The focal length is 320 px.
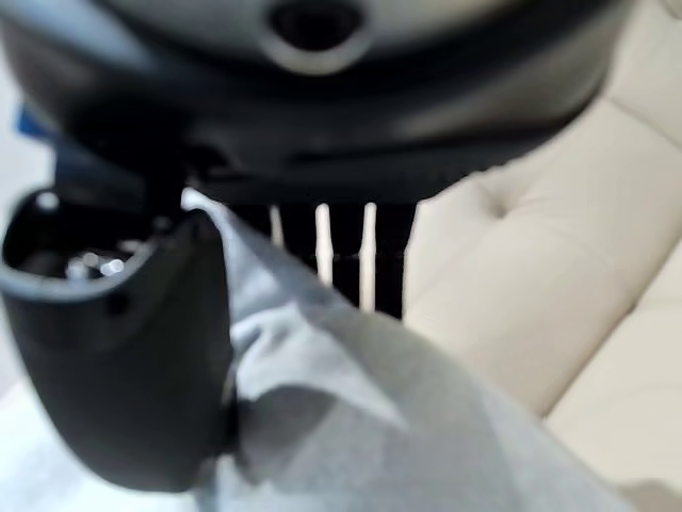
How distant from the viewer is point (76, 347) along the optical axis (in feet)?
0.194

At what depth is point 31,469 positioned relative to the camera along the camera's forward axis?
13.8 cm

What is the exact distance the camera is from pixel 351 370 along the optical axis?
105 millimetres

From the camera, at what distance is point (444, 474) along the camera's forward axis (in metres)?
0.101

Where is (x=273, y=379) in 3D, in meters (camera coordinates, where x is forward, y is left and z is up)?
(0.104, 0.022, -0.037)

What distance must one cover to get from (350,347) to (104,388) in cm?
6.7

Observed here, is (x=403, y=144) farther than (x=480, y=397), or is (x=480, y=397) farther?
(x=480, y=397)

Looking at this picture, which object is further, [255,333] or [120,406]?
[255,333]

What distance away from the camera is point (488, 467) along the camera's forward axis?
0.343ft

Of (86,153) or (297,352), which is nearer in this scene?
(86,153)

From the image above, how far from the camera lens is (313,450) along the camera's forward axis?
0.099m

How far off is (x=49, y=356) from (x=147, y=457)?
0.120ft

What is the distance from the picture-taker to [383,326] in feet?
0.364

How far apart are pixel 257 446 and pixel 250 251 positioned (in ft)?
0.207

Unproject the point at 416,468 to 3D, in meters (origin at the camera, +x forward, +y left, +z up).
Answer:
(0.100, -0.024, -0.063)

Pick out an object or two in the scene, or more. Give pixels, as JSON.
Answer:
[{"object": "cloth", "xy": [352, 417]}]

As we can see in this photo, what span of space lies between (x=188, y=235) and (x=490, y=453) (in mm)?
113

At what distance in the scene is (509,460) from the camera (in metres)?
0.105
